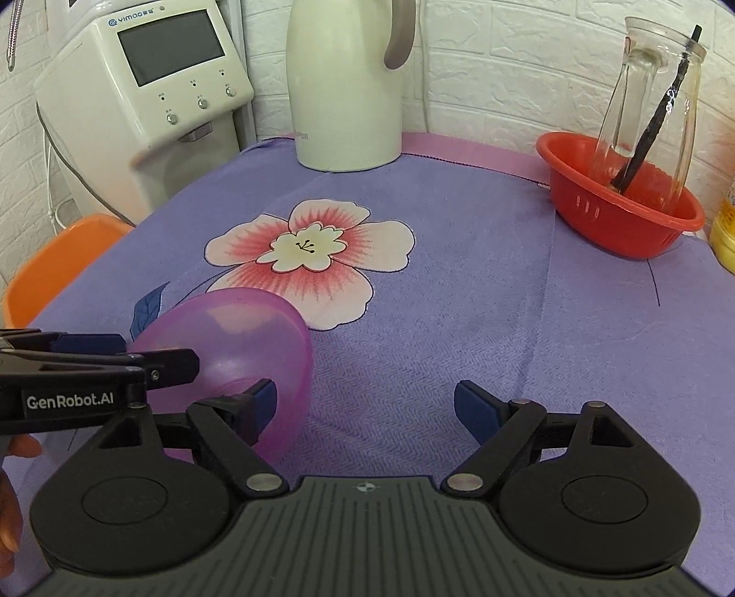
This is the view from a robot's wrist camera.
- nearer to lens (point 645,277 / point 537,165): Point 645,277.
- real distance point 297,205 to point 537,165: 280mm.
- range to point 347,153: 344mm.
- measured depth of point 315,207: 298mm.
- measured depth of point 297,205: 302mm.
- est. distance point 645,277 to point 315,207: 301mm.
